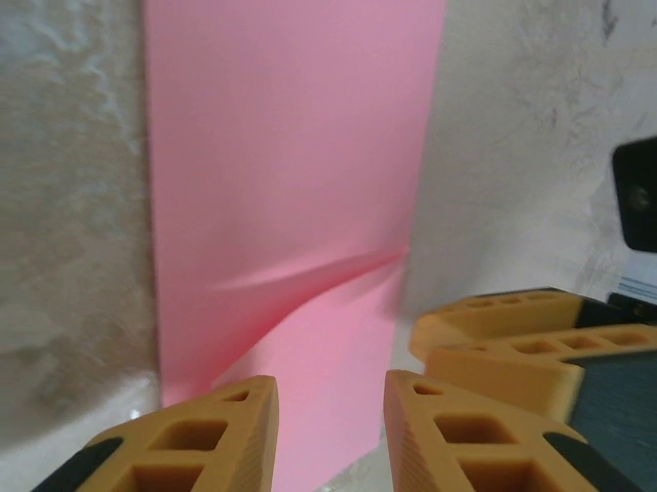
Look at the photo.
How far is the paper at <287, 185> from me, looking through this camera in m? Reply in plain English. From the viewpoint of this photo, the paper at <287, 185> is 0.109 meters away.
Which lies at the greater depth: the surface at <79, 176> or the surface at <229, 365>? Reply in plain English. For the surface at <79, 176> versus the surface at <229, 365>, the deeper object is the surface at <229, 365>.
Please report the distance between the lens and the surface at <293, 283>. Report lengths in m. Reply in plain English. The estimated depth of the surface at <293, 283> from the camera is 0.121 meters.
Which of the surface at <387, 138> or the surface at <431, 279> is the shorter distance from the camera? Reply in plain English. The surface at <387, 138> and the surface at <431, 279> differ in depth, and the closer of them is the surface at <387, 138>.
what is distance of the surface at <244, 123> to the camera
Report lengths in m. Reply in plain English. The distance between the lens and the surface at <244, 123> is 0.095 meters.
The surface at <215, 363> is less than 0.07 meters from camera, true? no
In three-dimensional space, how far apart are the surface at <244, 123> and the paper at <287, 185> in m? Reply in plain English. The estimated distance from the paper at <287, 185> to the surface at <244, 123> is 0.021 meters.
